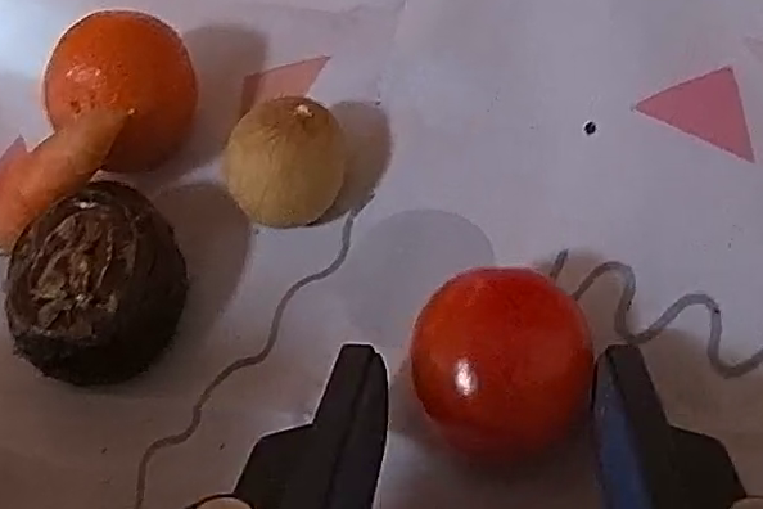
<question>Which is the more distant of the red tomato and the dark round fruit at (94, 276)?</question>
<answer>the dark round fruit</answer>
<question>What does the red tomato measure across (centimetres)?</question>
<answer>~2.7 cm</answer>
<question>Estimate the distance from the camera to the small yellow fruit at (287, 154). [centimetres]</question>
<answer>~15.4 cm</answer>
